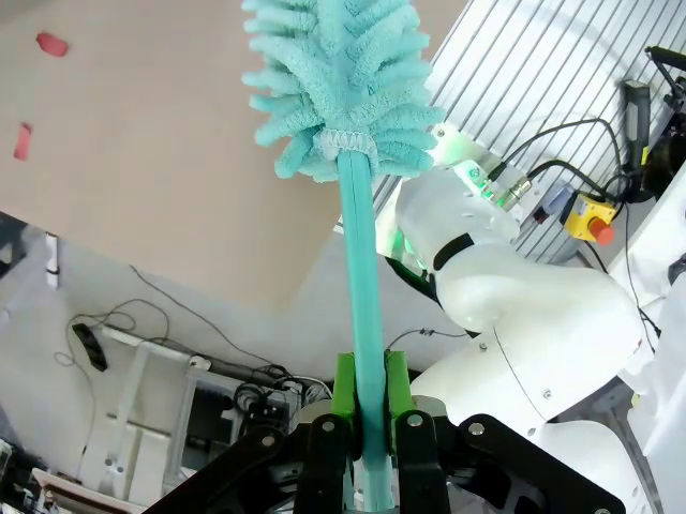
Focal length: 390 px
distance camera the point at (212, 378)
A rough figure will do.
Looks like 176 centimetres.
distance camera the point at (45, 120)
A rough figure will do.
Looks like 34 centimetres.
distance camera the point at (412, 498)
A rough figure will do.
Looks like 7 centimetres.
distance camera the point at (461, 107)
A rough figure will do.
Looks like 53 centimetres.
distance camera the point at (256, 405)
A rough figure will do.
Looks like 180 centimetres.
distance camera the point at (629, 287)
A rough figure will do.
Looks like 59 centimetres.
